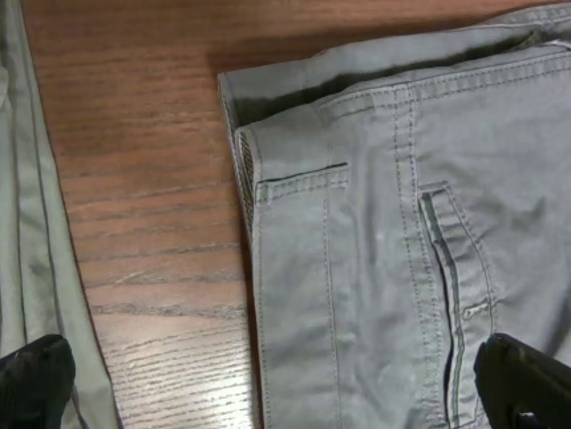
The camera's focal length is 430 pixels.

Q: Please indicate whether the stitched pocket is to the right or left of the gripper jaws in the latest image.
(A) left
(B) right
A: B
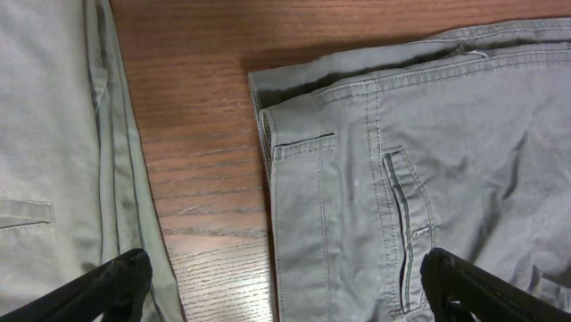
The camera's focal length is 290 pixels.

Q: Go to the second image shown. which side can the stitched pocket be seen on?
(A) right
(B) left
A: B
